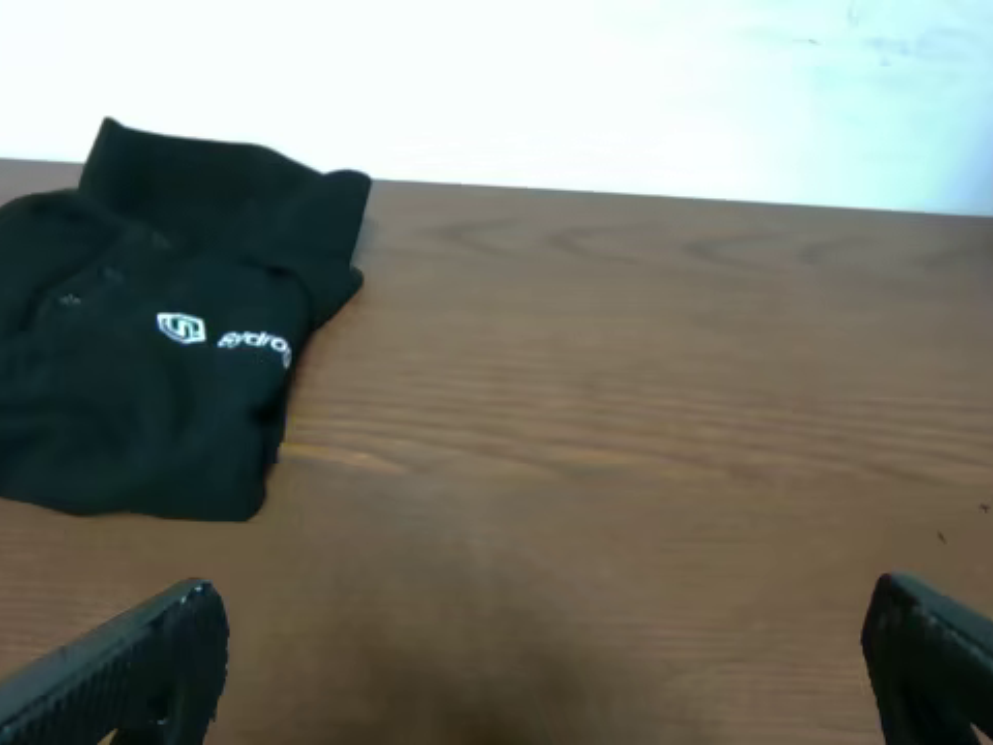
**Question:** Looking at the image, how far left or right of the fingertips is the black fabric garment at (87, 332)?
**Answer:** left 21.6 cm

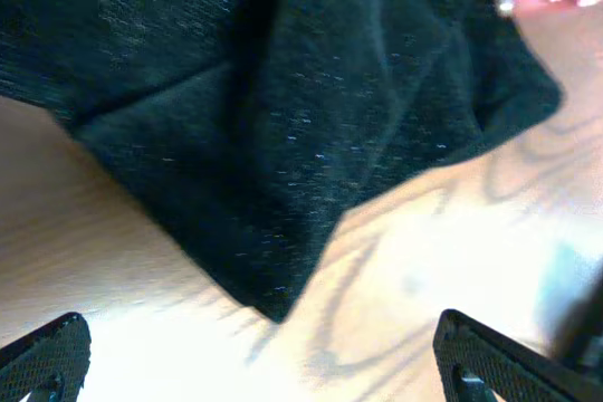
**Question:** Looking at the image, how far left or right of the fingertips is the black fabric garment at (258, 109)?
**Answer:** right 0.2 cm

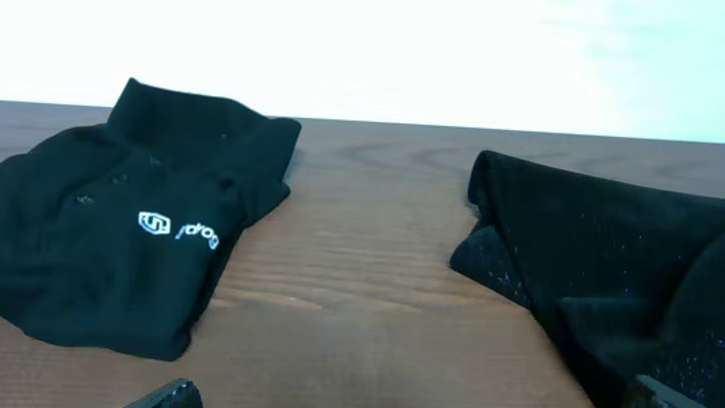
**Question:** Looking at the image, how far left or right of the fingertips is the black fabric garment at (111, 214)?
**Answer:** left 21.8 cm

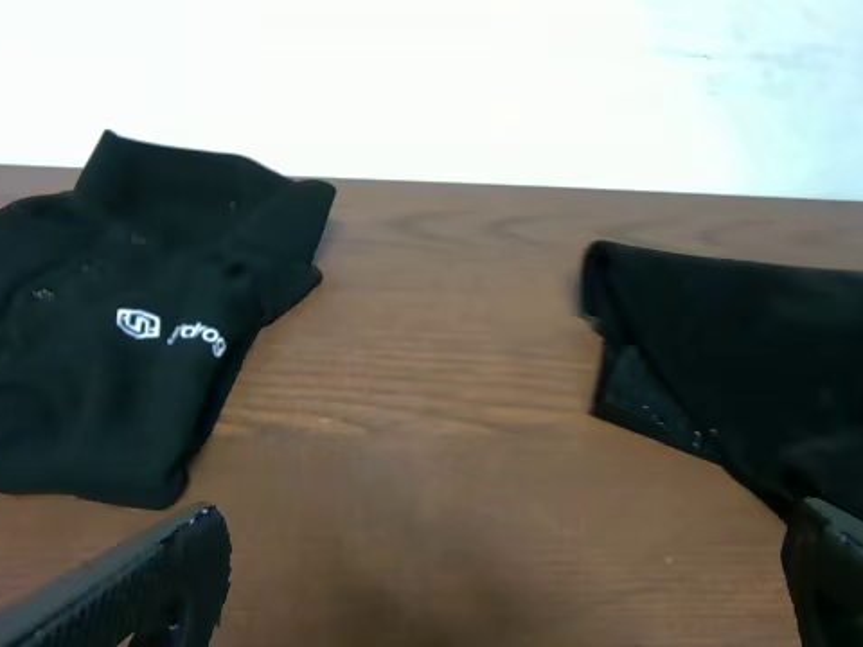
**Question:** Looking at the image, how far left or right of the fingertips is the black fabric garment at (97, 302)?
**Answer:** left 22.7 cm

